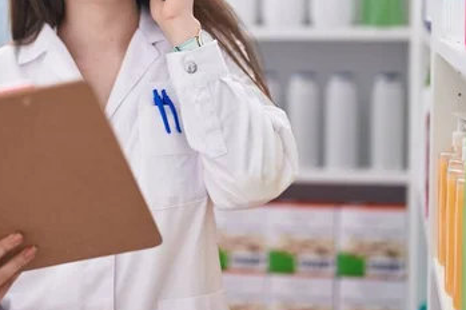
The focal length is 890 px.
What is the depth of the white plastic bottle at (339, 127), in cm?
323.4
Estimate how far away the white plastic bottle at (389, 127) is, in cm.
321.5
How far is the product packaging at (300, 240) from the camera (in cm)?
319.7
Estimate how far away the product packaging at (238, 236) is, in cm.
322.7
